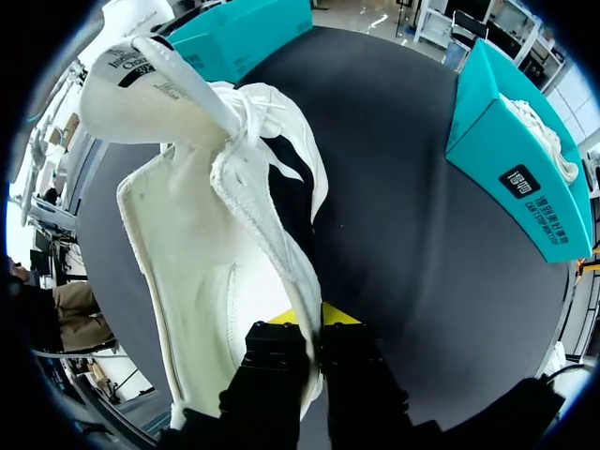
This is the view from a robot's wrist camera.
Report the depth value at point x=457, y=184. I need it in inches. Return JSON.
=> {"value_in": 8.9}
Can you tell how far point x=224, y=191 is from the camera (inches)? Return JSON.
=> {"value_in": 2.6}
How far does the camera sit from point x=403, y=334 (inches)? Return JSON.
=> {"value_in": 8.0}
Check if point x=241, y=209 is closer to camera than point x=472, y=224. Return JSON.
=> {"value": true}
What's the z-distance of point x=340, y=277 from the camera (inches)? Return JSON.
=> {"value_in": 8.7}
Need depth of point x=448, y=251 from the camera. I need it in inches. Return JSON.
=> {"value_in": 8.4}
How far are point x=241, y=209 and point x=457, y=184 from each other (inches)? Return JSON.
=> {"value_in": 11.3}
